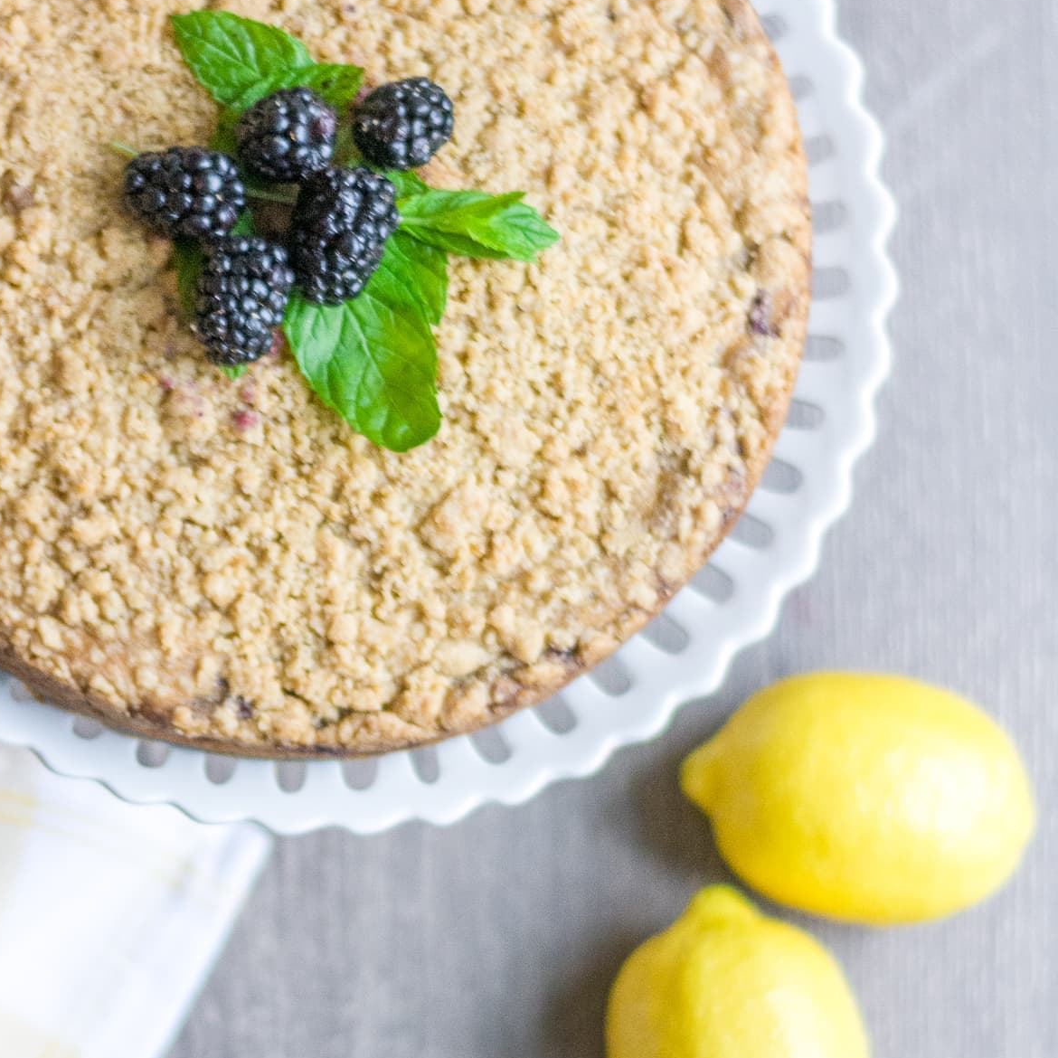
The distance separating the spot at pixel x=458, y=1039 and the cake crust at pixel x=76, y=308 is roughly 10.2 inches.
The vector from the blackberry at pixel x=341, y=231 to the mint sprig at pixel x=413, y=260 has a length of 1.4 inches.
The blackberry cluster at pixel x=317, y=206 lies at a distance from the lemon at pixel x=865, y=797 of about 9.5 inches.
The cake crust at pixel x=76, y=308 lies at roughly 22.6 inches from the camera.
